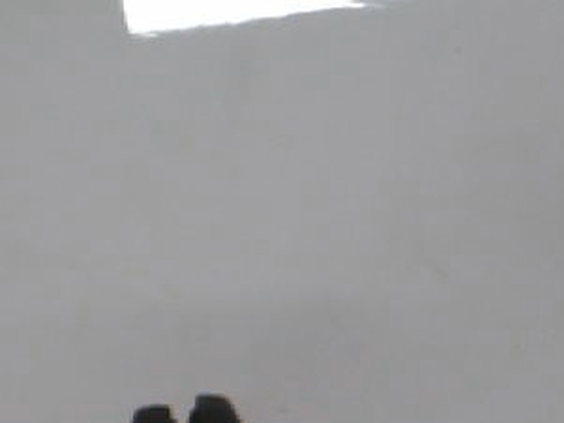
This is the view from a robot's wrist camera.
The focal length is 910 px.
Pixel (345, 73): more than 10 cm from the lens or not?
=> Yes.
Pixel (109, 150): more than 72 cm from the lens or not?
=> No.
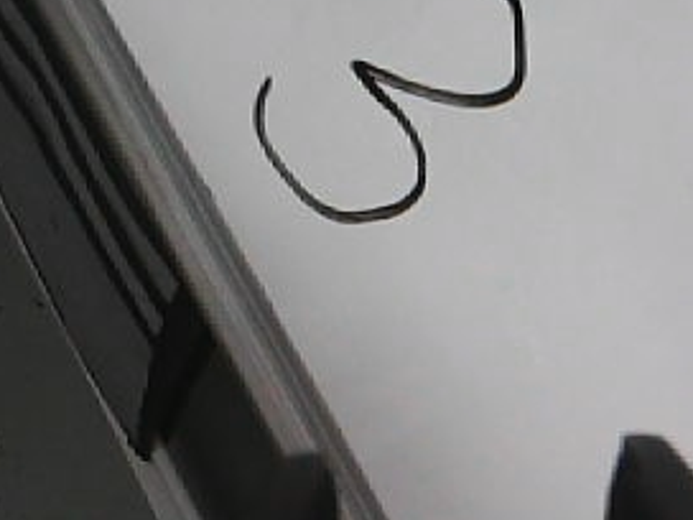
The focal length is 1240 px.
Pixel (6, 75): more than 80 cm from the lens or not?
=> No.
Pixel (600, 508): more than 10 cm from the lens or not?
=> Yes.
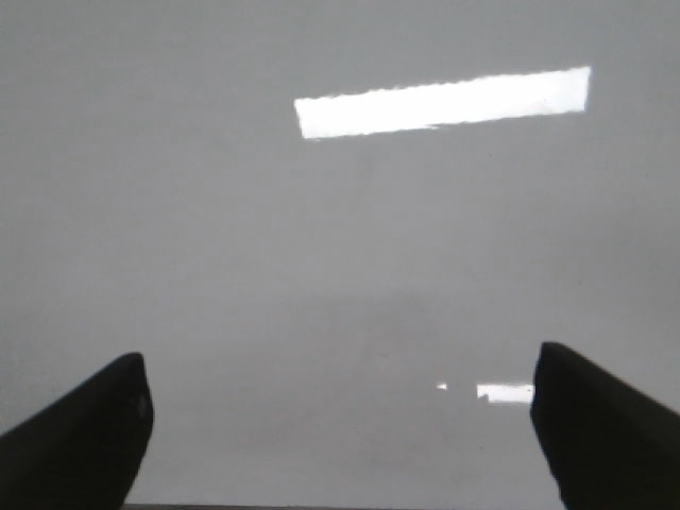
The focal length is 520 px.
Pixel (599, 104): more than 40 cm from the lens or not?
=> No.
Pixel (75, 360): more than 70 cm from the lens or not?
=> No.
